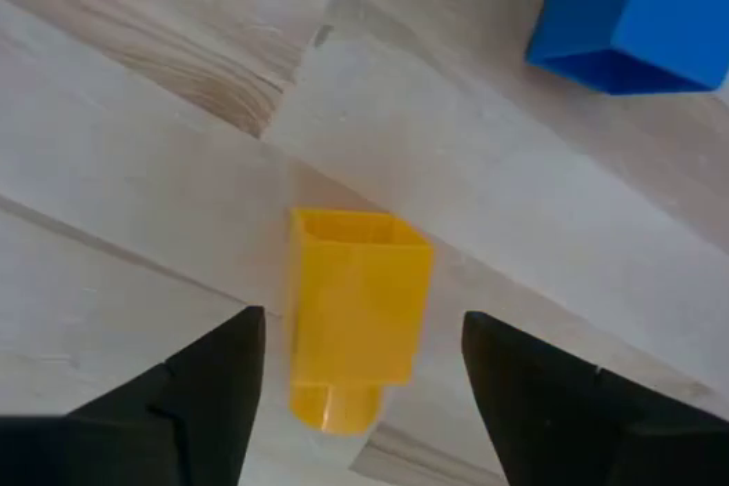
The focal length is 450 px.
Reading the image from its right edge, does the blue block @ (634, 47) come later than the small yellow plastic brick @ (361, 257)?

No.

Are both of these false from the camera's view: 'the blue block @ (634, 47) is left of the gripper' and 'the gripper is right of the blue block @ (634, 47)'?

Yes.

